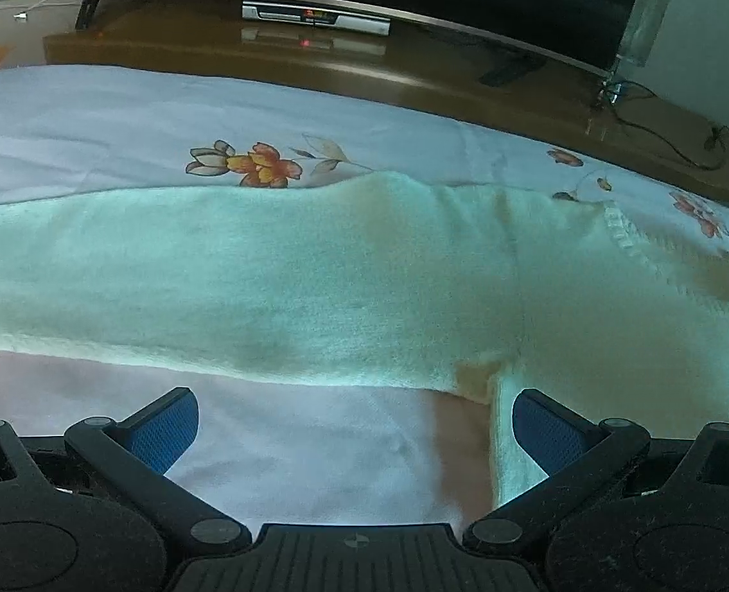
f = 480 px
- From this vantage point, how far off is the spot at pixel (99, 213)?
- 9.0 inches.
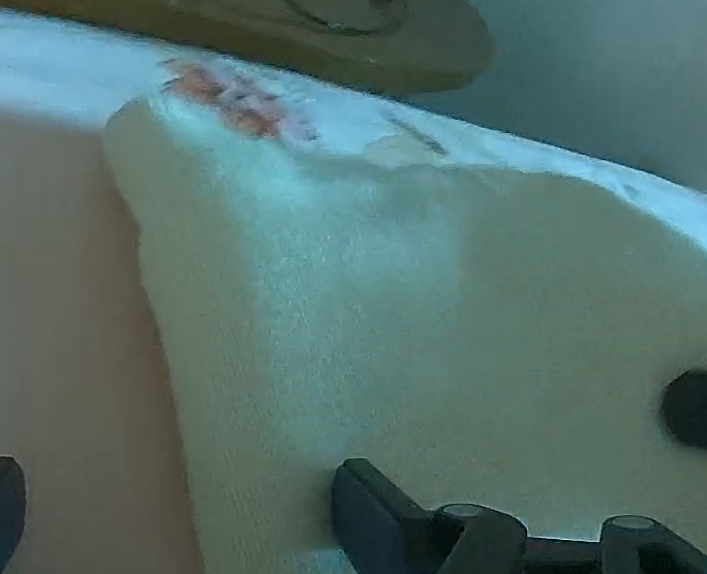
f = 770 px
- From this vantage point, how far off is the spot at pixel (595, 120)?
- 53.5 inches.
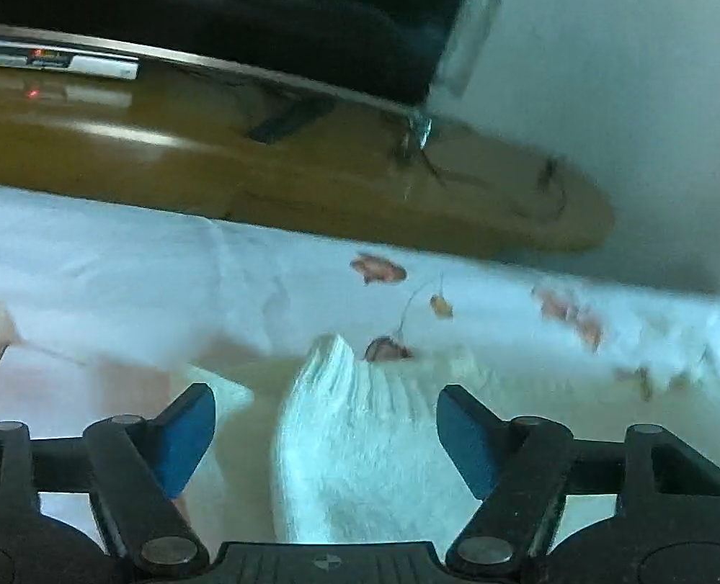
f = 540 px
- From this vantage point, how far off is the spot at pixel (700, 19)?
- 37.5 inches.
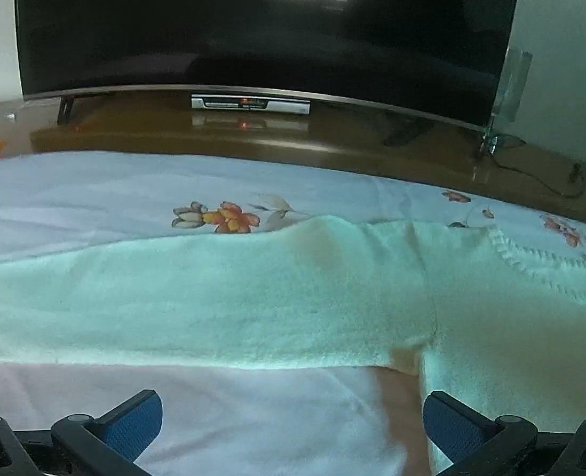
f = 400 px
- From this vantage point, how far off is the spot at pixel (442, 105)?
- 31.1 inches.
